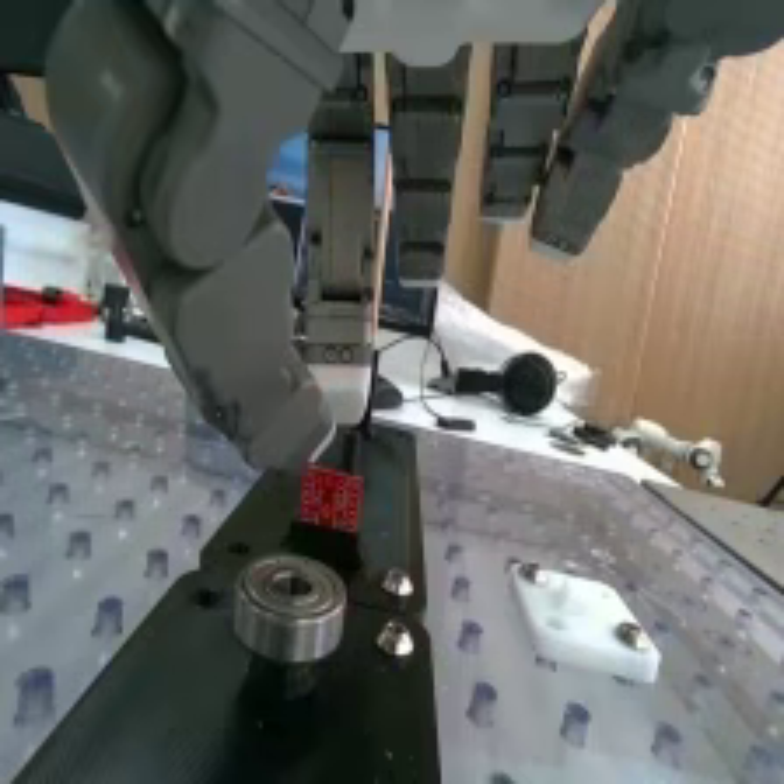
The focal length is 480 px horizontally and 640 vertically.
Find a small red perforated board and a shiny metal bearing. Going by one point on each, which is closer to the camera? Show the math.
Small red perforated board: at (330, 498), depth ≈ 15.6 cm
Shiny metal bearing: at (288, 607), depth ≈ 9.6 cm
Compare the depths: 9.6 < 15.6
Closer: shiny metal bearing
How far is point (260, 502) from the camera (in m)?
0.180
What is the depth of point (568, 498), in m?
0.296
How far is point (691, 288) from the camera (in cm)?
262.9
